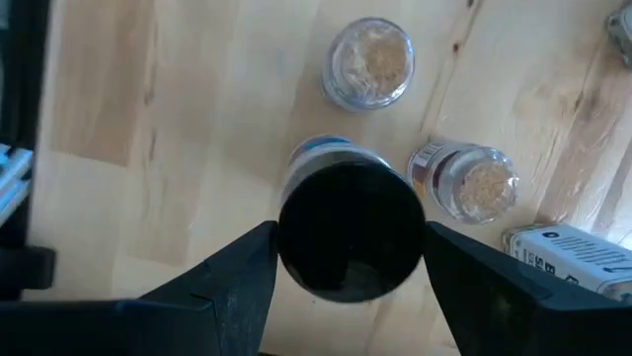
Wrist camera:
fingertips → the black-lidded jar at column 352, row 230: 1.0 cm
